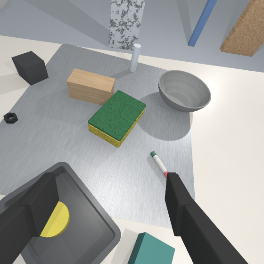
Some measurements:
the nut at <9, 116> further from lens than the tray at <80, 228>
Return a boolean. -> True
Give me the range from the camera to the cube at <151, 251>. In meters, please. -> 0.211 meters
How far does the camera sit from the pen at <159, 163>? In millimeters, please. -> 319 millimeters
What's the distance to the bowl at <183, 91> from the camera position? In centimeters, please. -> 45.7 centimeters
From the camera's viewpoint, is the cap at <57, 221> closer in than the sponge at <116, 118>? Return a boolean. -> True
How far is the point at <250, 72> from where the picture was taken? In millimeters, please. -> 600 millimeters
